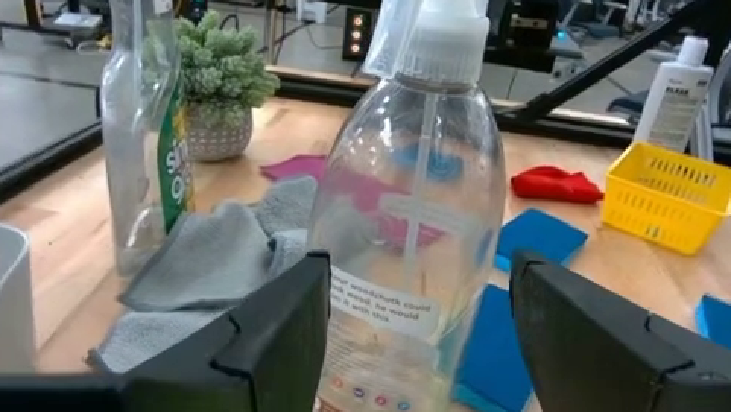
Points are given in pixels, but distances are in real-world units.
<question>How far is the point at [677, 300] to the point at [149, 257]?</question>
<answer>Roughly 41.8 cm</answer>
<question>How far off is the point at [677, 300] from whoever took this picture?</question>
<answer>Roughly 40.8 cm</answer>
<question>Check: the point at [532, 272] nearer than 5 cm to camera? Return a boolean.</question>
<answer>False</answer>
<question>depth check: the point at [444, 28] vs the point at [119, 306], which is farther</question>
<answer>The point at [119, 306]</answer>
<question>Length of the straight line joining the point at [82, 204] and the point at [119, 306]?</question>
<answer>Roughly 14.6 cm</answer>
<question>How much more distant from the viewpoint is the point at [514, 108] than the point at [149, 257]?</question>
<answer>Roughly 40.4 cm</answer>
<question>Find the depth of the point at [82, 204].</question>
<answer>Roughly 43.6 cm</answer>
